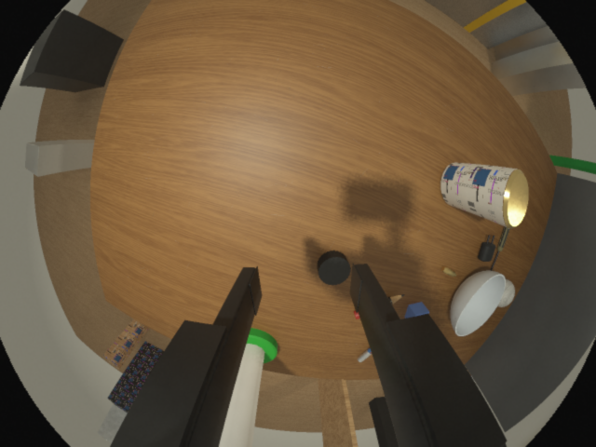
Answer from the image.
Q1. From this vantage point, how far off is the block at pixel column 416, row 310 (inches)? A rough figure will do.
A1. I'd estimate 11 inches.

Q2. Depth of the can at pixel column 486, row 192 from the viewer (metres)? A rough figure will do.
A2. It's roughly 0.14 metres from the lens.

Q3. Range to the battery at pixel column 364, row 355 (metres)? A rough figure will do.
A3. 0.31 metres from the camera.

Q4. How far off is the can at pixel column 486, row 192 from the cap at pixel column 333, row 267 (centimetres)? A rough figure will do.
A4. It comes to 21 centimetres.

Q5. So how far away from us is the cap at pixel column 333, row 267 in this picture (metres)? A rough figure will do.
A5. Roughly 0.24 metres from the viewpoint.

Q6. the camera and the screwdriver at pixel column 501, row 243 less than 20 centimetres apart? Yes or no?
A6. No

